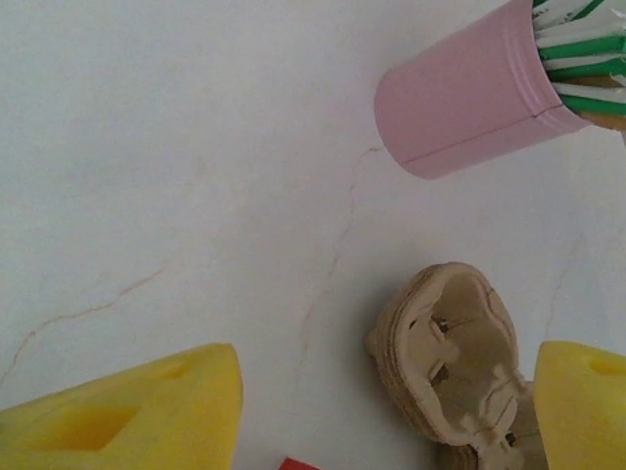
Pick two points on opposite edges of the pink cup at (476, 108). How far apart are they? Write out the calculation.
Real span ~ 9.6 cm
Edge pixels: (448, 37), (495, 156)
Apparent span = sqrt((495 - 448)**2 + (156 - 37)**2) = 128 px
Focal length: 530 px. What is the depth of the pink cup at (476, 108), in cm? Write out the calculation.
Distance = focal length * real span / apparent span = 530 * 9.6 / 128 = 39.8 cm
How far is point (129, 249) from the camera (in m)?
0.298
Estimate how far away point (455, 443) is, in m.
0.333
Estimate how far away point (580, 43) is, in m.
0.298
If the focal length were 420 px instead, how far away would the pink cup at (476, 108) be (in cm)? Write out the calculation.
Distance = focal length * real span / apparent span = 420 * 9.6 / 128 = 31.5 cm
